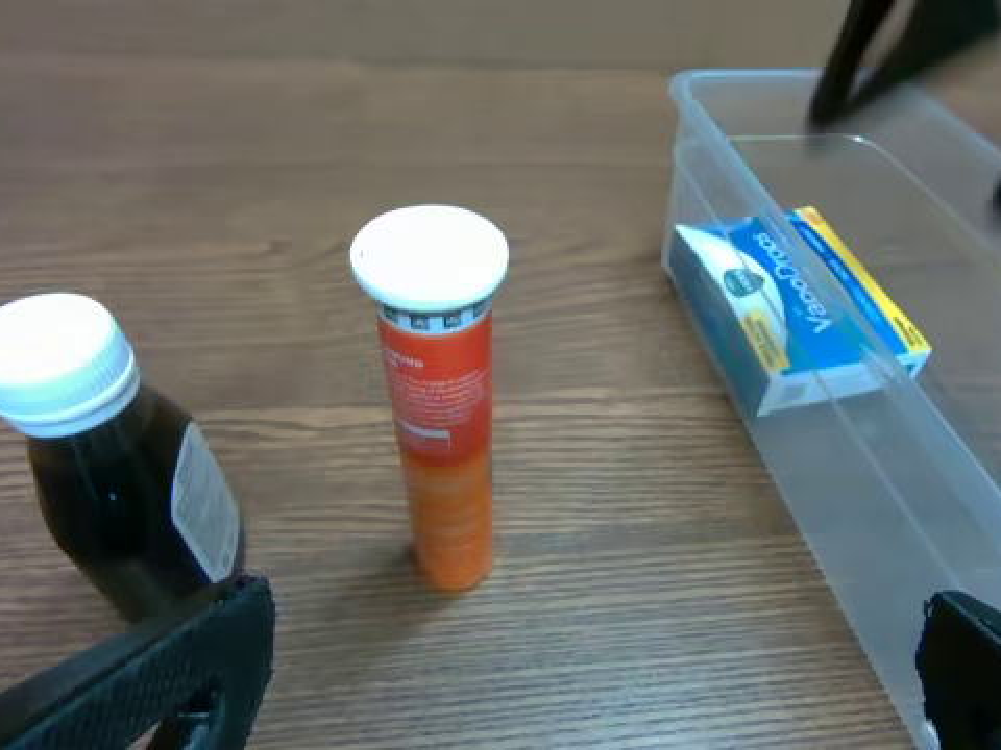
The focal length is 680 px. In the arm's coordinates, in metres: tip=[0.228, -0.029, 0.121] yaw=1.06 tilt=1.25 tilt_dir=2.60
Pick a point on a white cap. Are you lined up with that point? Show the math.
White cap: at (42, 353)
Going straight down, the gripper lands: below the image
Gap right in the image ≈ -0.121 m
Gap up in the image ≈ 0.064 m
Image right, in the arm's axes = (cos(yaw), sin(yaw)) = (cos(1.06), sin(1.06)) = (0.489, 0.872)
Image up, in the arm's axes = (-sin(yaw), cos(yaw)) = (-0.872, 0.489)
Move = gap right × image right + gap up × image up = -0.121 × (0.489, 0.872) + 0.064 × (-0.872, 0.489) = (-0.115, -0.074) m
New position = tip + move = (0.228, -0.029) + (-0.115, -0.074) = (0.113, -0.103) m
Length of the move = √((-0.115)² + (-0.074)²) = 0.137 m
Lined up (within 0.02 m)? 0.137 ≥ 0.02, so no
